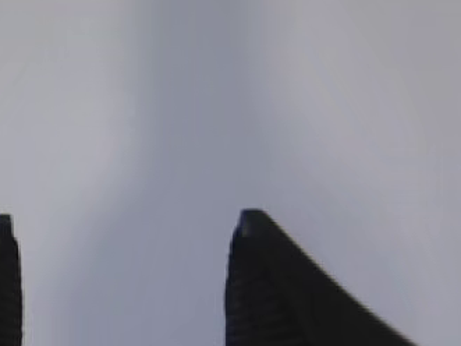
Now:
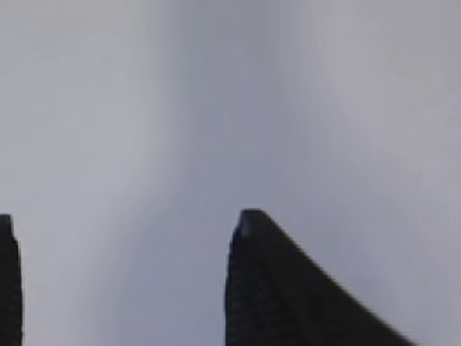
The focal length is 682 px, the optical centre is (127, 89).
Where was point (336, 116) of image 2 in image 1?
[310, 117]
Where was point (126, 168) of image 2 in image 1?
[100, 162]
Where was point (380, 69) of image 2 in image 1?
[355, 72]
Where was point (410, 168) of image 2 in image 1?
[379, 170]
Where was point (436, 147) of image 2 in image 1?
[406, 151]
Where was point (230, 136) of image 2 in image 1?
[205, 133]
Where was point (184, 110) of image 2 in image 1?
[160, 107]
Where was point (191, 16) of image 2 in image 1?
[171, 12]
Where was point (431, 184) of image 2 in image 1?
[399, 187]
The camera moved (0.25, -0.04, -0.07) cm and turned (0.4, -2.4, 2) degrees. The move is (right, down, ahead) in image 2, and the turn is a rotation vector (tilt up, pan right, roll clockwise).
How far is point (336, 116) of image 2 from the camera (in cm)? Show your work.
Match in image 1: (310, 117)
Lens distortion: small
Corrected for the turn = (310, 117) rotated by (-0.4, 2.4, -2) degrees = (342, 115)
Shift in x = 342 - 336 = 6 px, too small to triangulate
Depth by eye ~ 26.7 cm
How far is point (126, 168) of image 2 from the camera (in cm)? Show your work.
Match in image 1: (100, 162)
Lens distortion: small
Corrected for the turn = (100, 162) rotated by (-0.4, 2.4, -2) degrees = (131, 167)
Shift in x = 131 - 126 = 5 px, too small to triangulate
Depth by eye ~ 28.0 cm
